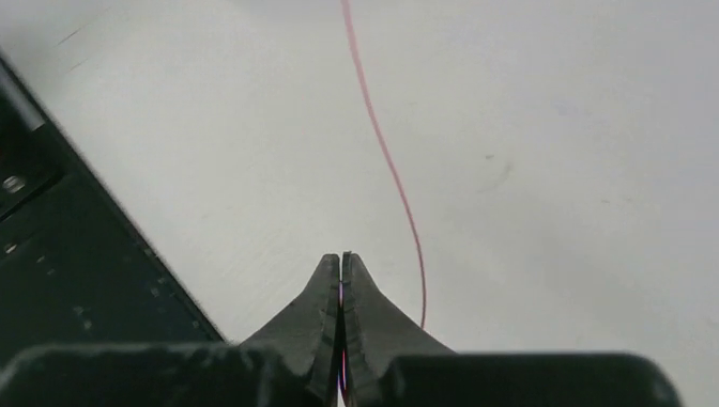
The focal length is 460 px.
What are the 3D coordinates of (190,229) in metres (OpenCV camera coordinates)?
(-0.131, 0.020, 0.355)

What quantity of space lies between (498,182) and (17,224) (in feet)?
1.27

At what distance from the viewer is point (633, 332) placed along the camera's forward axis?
29.7 centimetres

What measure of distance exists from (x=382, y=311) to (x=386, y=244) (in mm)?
242

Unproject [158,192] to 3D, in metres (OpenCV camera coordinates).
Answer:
(-0.164, -0.009, 0.371)

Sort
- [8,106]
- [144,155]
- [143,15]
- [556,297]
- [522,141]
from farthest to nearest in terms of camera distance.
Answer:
[143,15] → [8,106] → [144,155] → [522,141] → [556,297]

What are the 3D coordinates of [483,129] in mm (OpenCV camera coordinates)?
(97, -58, 367)

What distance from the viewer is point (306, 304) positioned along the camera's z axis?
0.318ft

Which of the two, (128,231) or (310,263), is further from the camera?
(128,231)

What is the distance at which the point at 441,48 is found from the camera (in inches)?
15.90

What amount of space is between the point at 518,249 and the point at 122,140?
0.34 meters

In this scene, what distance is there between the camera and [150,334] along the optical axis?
0.32 metres

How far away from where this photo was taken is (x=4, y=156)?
0.39 metres

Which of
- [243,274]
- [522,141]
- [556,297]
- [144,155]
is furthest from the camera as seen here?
[144,155]

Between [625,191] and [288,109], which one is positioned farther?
[288,109]

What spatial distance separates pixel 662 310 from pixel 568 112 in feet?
0.52

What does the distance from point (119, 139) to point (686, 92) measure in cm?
46.6

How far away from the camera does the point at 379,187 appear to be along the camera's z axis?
1.163 feet

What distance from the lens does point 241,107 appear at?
398mm

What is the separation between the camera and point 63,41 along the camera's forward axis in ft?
1.49

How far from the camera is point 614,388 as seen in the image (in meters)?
0.03

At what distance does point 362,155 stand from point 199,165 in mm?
135

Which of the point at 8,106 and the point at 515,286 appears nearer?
the point at 515,286
